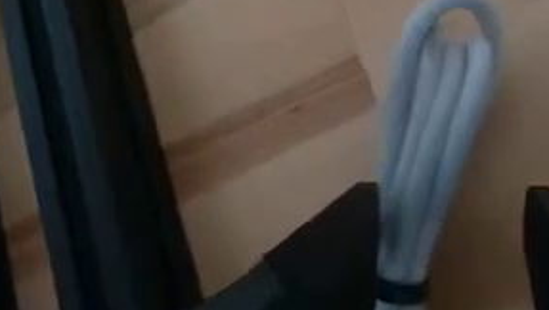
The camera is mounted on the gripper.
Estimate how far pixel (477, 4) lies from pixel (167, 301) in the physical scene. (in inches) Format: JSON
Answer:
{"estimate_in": 3.6}
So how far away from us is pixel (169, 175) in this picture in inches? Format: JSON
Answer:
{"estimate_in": 6.2}
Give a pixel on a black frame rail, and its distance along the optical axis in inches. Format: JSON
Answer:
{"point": [58, 127], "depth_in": 6.3}
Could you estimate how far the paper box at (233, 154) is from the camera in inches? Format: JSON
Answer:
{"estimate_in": null}
